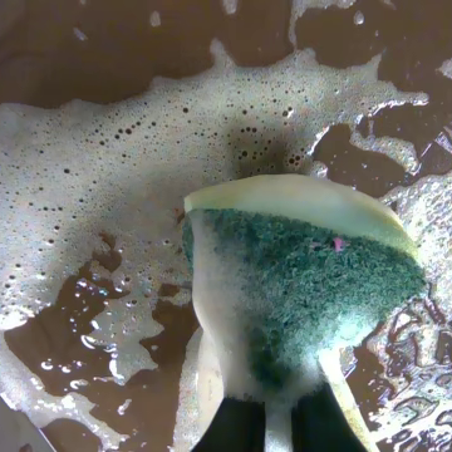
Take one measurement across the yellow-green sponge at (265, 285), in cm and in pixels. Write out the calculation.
Actual size ≈ 4.5 cm
Endpoints: (212, 342), (355, 191)
Size in pixels = sqrt((355 - 212)^2 + (342 - 191)^2) = 208 px
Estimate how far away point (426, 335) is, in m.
0.145
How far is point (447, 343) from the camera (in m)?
0.149
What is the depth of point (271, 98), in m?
0.100
